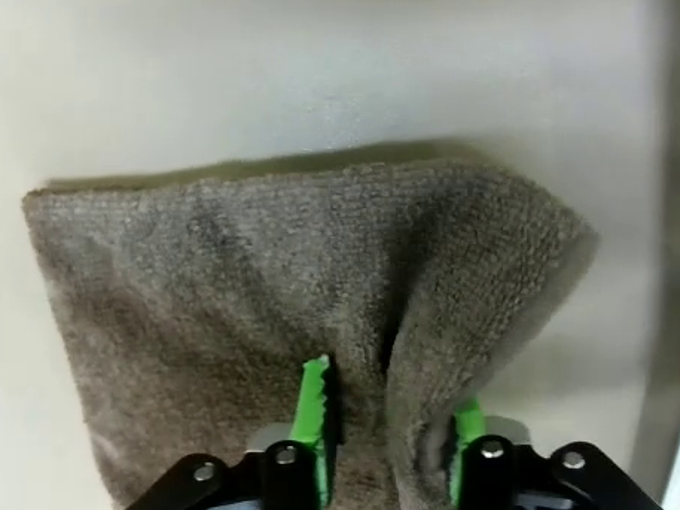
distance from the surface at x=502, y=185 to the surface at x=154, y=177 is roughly 4 inches
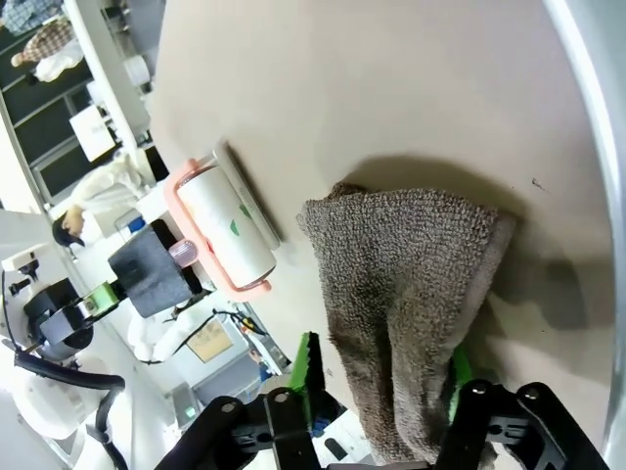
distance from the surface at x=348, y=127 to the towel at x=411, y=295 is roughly 3 inches
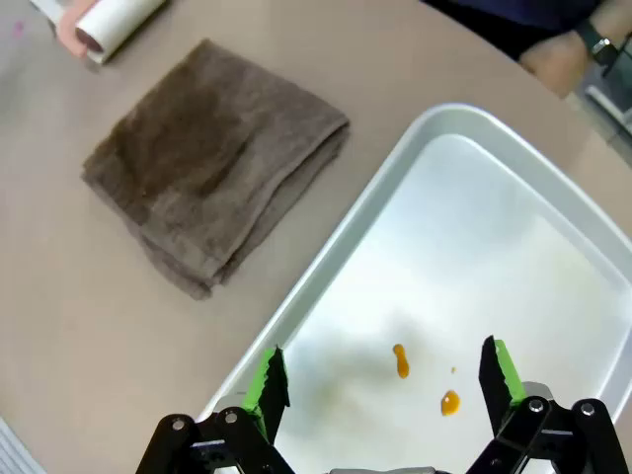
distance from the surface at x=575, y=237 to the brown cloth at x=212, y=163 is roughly 12 inches
